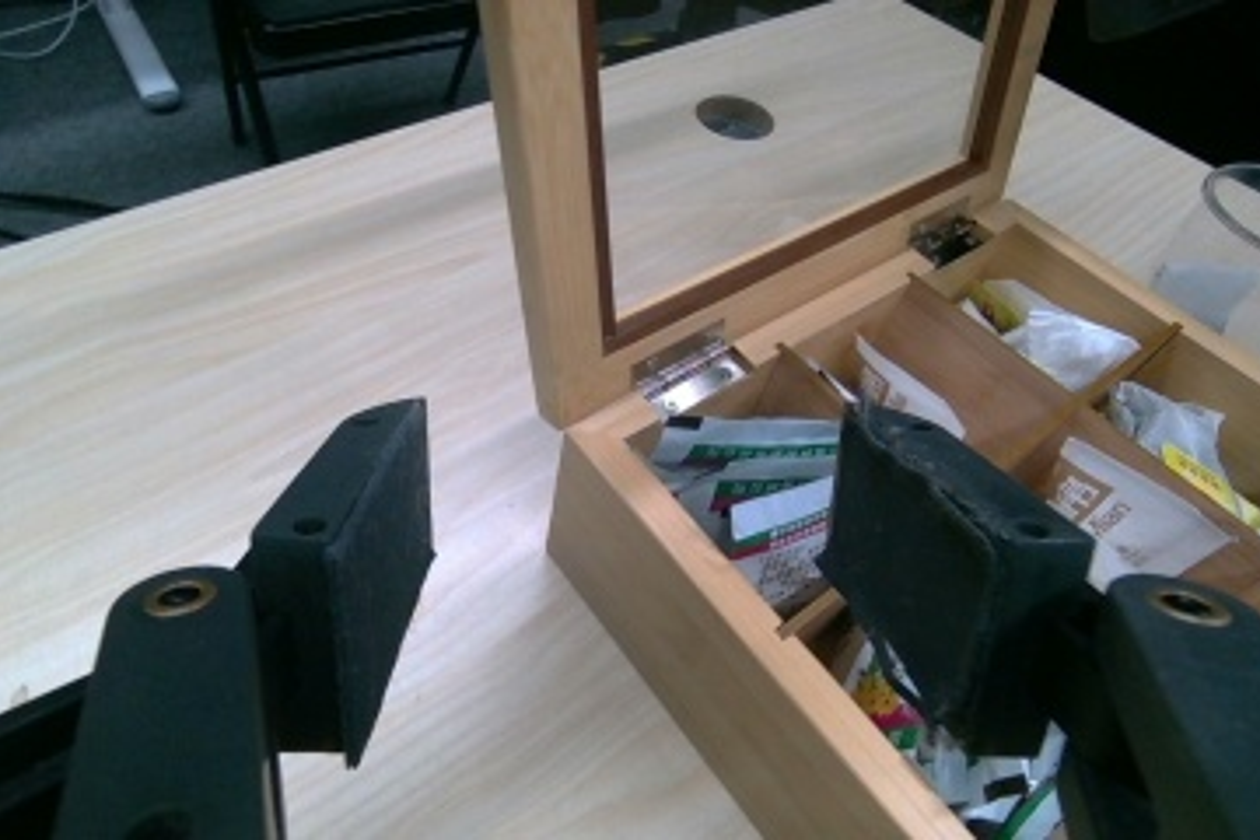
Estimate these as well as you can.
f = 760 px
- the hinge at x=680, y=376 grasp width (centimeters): 2
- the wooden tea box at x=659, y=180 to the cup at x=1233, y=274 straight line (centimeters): 24
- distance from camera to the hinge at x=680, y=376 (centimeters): 24
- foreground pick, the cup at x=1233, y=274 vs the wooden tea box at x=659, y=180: wooden tea box
